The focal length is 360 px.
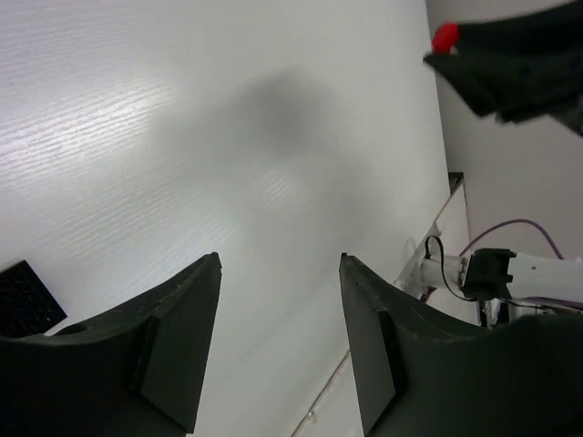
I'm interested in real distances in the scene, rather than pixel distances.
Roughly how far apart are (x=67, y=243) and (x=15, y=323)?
0.06 m

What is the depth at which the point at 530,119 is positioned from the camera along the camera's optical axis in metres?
0.31

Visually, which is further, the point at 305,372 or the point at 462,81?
the point at 305,372

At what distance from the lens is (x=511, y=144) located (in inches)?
30.78

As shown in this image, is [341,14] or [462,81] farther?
[341,14]

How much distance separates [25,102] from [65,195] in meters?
0.06

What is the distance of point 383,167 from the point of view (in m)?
0.58

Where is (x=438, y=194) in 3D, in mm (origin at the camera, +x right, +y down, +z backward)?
(319, -55, -790)

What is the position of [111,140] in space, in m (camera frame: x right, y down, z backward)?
(-0.134, -0.057, -0.259)

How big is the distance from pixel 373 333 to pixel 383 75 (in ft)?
1.83

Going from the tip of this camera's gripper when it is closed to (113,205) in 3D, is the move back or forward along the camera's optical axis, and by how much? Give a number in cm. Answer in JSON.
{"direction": "forward", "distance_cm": 11.3}

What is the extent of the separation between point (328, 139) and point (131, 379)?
1.384ft

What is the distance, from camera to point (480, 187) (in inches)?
34.12

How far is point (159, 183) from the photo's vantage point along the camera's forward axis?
0.948 ft

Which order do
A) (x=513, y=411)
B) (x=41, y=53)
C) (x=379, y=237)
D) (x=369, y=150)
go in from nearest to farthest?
(x=513, y=411) → (x=41, y=53) → (x=369, y=150) → (x=379, y=237)

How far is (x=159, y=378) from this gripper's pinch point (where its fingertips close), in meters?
0.07

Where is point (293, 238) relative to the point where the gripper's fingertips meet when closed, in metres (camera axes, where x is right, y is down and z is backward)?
(0.005, 0.005, -0.269)

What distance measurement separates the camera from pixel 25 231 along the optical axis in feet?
0.73

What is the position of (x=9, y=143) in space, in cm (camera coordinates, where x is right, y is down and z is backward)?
(-17.3, -4.6, -21.4)

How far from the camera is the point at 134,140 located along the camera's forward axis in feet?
0.89

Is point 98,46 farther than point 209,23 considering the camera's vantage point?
No

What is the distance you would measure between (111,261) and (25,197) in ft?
0.23

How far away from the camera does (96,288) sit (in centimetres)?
25.5

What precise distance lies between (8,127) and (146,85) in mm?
98

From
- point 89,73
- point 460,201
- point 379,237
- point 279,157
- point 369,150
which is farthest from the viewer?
point 460,201

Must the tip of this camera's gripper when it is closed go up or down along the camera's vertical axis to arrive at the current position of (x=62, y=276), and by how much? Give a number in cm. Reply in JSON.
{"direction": "down", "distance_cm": 2.0}

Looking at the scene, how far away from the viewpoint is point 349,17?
0.49 metres
